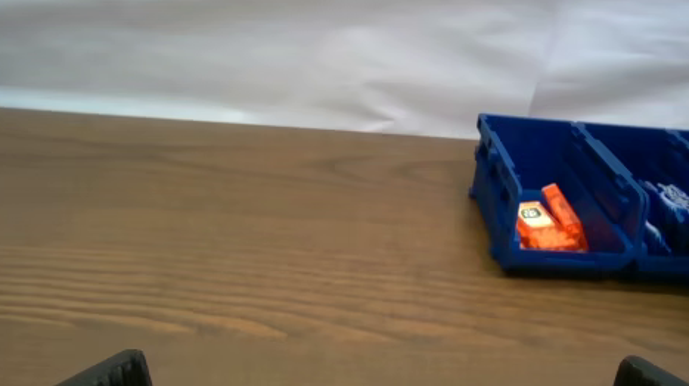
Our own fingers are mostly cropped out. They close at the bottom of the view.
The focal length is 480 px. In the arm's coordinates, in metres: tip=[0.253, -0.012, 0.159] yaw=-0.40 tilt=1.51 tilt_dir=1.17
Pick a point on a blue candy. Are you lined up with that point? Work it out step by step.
Blue candy: at (676, 206)
Spot straight below the gripper: below the image
Error right in the image ~ 0.256 m
Error up in the image ~ 0.309 m
Image right, in the arm's axes = (cos(yaw), sin(yaw)) = (cos(-0.40), sin(-0.40)) = (0.921, -0.389)
Image up, in the arm's axes = (-sin(yaw), cos(yaw)) = (0.389, 0.921)
Move = error right * image right + error up * image up = 0.256 * (0.921, -0.389) + 0.309 * (0.389, 0.921) = (0.356, 0.185) m
Goal = tip + move = (0.253, -0.012) + (0.356, 0.185) = (0.609, 0.173) m
Length of the move = sqrt(0.356**2 + 0.185**2) = 0.401 m
Lined up (within 0.02 m)? 0.401 >= 0.02, so no
